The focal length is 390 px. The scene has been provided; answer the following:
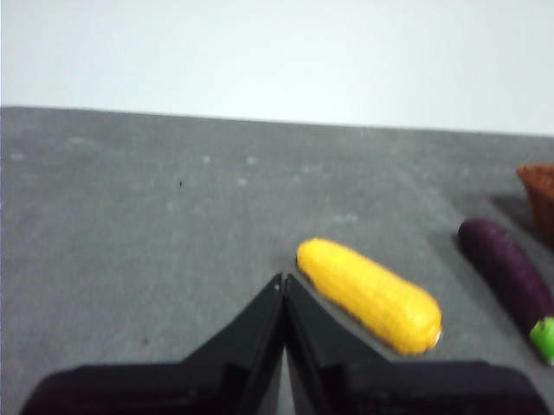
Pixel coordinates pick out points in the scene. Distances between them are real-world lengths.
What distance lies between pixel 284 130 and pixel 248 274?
40.8cm

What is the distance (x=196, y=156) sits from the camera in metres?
0.56

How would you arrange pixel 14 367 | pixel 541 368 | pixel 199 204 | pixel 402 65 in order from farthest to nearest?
pixel 402 65 → pixel 199 204 → pixel 541 368 → pixel 14 367

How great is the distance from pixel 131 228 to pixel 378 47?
0.54m

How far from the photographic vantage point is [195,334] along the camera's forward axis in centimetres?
28.4

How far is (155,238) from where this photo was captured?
15.08 inches

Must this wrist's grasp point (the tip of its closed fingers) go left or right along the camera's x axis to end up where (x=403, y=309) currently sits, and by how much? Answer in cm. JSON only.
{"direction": "right", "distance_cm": 8.5}

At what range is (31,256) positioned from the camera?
13.38 inches

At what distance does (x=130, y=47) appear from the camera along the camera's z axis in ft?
2.12

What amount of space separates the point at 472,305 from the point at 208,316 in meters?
0.23

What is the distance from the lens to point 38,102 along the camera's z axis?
2.200ft

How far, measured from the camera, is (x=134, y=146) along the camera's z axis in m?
0.57

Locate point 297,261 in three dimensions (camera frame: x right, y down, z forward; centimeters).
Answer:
(1.3, 5.0, 36.6)

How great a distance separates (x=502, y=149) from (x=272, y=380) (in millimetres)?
781

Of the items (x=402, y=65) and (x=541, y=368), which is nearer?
(x=541, y=368)

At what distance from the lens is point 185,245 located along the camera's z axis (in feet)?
1.24

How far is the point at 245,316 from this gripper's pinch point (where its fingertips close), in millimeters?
35

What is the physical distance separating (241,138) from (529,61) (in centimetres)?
57.7

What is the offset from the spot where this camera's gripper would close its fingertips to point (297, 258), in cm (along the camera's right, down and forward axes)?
(1.3, 1.9, 22.9)

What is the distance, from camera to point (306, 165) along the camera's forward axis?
582 mm

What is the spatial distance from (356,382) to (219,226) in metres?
0.37

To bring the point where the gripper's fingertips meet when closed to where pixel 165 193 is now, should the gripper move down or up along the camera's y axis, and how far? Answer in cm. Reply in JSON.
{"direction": "up", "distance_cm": 4.4}

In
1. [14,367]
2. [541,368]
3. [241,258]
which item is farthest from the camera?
[241,258]

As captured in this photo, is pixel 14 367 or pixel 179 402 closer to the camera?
pixel 179 402

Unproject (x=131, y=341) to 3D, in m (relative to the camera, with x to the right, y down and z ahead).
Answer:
(-0.105, 0.093, 0.273)

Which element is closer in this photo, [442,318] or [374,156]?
[442,318]

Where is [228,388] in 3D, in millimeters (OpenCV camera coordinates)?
(-8, 26, 57)
